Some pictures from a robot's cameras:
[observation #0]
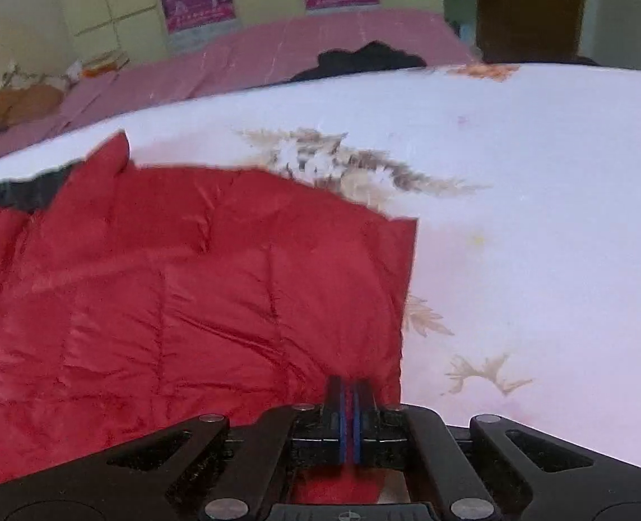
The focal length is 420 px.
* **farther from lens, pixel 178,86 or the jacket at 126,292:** pixel 178,86
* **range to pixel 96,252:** 25.2 centimetres
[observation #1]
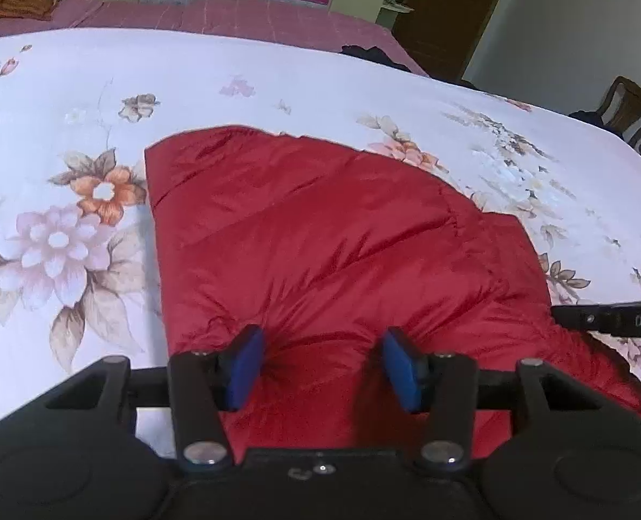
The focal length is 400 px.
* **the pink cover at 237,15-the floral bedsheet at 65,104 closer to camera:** the floral bedsheet
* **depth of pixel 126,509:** 4.9 centimetres
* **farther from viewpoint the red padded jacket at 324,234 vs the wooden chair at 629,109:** the wooden chair
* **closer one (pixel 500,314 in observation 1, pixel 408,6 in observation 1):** pixel 500,314 in observation 1
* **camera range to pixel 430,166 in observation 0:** 29.0 centimetres
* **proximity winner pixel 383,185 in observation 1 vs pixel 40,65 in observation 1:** pixel 383,185 in observation 1
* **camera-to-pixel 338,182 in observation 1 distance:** 19.7 centimetres
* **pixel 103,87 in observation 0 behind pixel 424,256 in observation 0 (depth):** 123.6 centimetres
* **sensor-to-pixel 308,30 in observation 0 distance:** 143.6 centimetres
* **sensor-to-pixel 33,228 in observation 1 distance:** 20.2 centimetres
